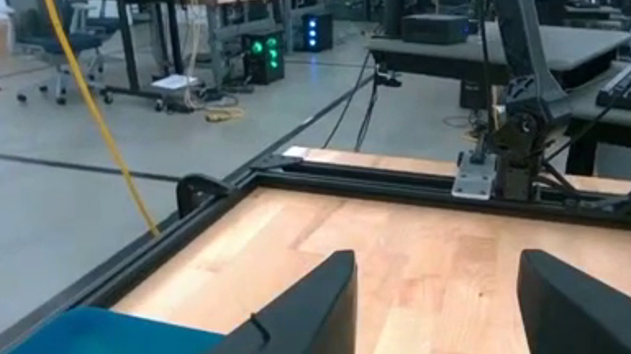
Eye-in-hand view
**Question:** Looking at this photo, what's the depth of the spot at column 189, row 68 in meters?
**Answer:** 5.03 m

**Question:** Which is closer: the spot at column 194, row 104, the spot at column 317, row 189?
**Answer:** the spot at column 317, row 189

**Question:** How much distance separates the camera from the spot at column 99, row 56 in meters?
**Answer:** 5.35 m

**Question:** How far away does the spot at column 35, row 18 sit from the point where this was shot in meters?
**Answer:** 4.59 m

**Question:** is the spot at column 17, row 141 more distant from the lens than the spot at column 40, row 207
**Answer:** yes

